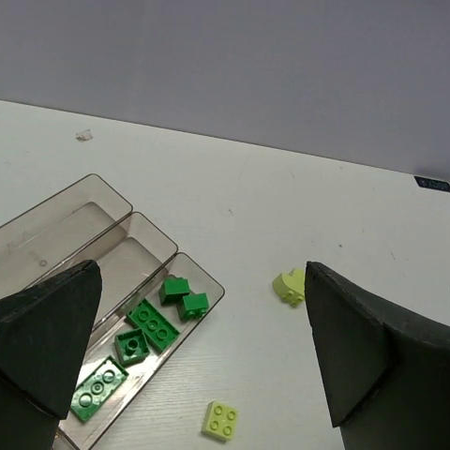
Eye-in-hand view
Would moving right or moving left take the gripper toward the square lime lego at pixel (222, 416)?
right
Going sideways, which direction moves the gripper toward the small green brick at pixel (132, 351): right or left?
left
